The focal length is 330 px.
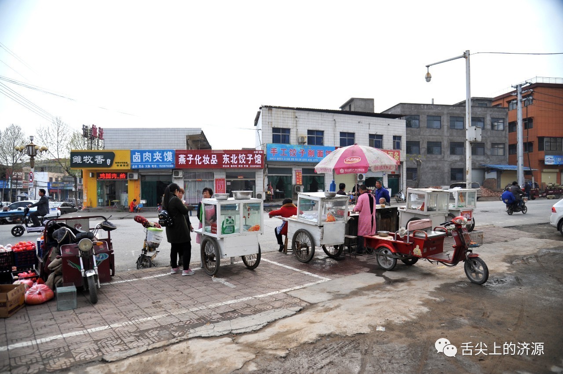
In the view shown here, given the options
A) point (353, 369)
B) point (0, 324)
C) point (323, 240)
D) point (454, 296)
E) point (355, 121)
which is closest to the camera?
point (353, 369)

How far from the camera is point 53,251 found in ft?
18.5

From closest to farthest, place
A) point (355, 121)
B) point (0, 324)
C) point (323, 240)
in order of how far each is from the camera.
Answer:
1. point (0, 324)
2. point (323, 240)
3. point (355, 121)

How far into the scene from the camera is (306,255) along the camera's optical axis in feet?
25.2

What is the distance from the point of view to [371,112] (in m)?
33.2

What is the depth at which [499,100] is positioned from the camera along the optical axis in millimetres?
46000

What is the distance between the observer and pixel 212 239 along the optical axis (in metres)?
6.66

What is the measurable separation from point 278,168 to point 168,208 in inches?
837

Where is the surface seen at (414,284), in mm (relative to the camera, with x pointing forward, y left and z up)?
(5961, -2404, -1756)

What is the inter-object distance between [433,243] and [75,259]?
6395mm

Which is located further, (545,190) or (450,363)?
(545,190)

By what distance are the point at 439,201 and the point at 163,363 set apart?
345 inches

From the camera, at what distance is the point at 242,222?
6680 millimetres

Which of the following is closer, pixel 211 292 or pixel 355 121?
pixel 211 292

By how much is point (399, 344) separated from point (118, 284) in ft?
16.3

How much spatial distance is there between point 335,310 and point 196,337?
1942mm

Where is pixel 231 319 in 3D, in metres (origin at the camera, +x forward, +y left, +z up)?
(4.46, 0.68, -1.80)

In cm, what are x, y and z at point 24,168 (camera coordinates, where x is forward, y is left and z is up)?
(4506, 3506, 258)

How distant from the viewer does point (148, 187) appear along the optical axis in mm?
25500

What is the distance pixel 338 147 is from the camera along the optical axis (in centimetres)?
2891

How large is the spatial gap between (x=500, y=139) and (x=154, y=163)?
1531 inches

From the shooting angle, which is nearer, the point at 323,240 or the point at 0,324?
the point at 0,324

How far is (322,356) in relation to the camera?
11.4 feet
